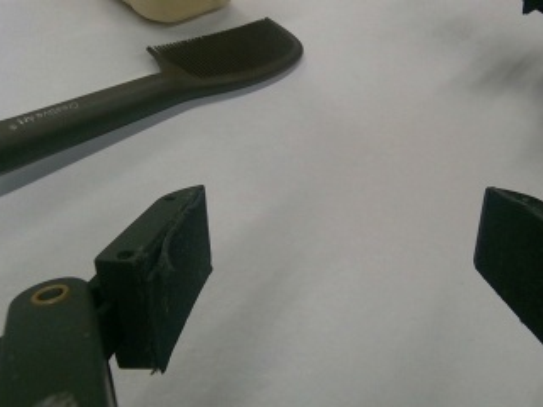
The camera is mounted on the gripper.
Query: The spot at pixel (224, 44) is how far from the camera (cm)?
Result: around 24.7 centimeters
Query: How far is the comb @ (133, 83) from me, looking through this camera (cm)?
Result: around 19.6 centimeters
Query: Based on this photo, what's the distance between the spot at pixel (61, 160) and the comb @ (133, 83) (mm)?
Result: around 51 millimeters
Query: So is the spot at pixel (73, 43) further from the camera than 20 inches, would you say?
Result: no
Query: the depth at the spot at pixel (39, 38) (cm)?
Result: around 21.9 centimeters
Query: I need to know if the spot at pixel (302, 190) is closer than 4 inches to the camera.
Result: no
